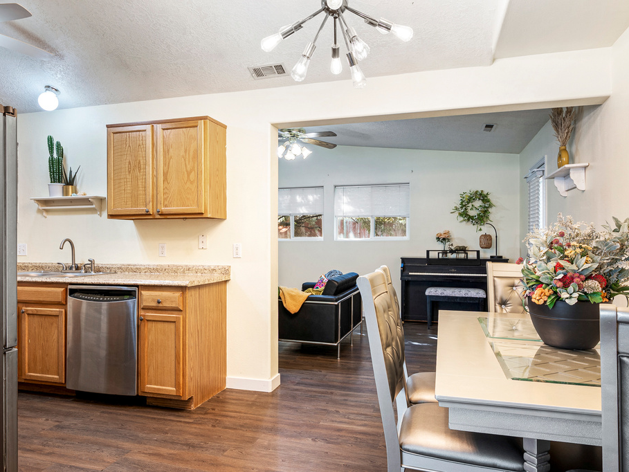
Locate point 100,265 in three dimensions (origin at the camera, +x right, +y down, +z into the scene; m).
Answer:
(-1.93, 0.27, 3.72)

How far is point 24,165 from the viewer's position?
3.94 meters

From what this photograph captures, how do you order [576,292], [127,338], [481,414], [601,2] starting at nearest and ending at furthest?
[481,414] < [576,292] < [601,2] < [127,338]

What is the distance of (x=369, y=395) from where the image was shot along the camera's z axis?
3.12 meters

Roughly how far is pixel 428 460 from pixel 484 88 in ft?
7.86

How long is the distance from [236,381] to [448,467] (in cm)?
232

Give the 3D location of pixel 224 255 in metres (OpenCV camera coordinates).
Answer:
(-0.74, 0.16, 3.39)

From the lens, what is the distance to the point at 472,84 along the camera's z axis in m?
2.81

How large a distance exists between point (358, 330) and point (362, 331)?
377 mm

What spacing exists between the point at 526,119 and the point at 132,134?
12.5ft

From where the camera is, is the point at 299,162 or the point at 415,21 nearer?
the point at 415,21

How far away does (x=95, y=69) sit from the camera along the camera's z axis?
119 inches

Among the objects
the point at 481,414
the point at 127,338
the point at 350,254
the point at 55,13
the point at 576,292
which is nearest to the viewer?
the point at 481,414

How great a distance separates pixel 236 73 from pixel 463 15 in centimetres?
158

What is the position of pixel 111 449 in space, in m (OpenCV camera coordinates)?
(-1.13, 1.19, 2.30)

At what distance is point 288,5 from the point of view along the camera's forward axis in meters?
2.23

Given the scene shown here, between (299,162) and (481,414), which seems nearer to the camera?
(481,414)

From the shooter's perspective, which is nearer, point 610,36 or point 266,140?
point 610,36

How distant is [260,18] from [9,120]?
152cm

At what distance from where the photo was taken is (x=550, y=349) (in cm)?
153

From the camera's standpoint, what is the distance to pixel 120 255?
369cm

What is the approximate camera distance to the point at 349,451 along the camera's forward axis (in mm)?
2250

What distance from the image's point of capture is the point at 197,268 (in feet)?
11.3
